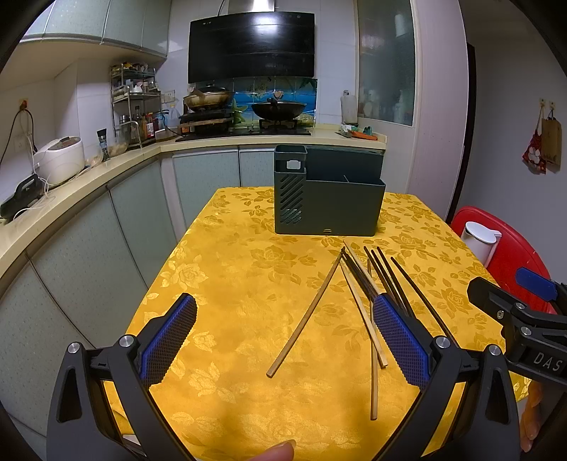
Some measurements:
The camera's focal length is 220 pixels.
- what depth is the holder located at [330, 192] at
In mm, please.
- About 381 millimeters
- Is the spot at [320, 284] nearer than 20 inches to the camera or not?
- Yes
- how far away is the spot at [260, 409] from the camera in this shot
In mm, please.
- About 164 millimeters
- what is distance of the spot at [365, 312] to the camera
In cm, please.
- About 26.4 centimeters
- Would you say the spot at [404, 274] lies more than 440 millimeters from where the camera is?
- No
